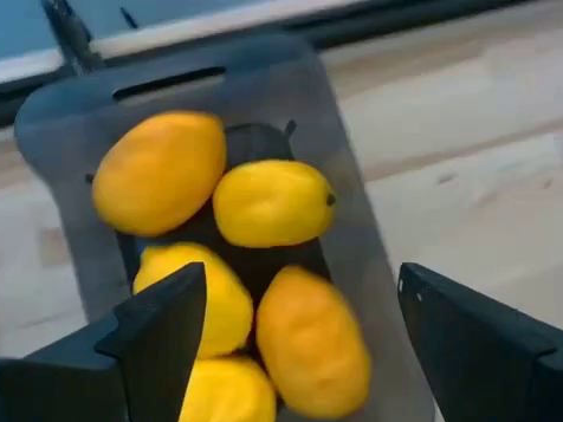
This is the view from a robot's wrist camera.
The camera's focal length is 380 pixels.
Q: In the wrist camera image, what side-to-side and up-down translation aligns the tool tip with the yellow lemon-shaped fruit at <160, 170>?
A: Left by 6.6 cm; up by 1.1 cm.
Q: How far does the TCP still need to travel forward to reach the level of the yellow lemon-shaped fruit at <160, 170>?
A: 9.0 cm.
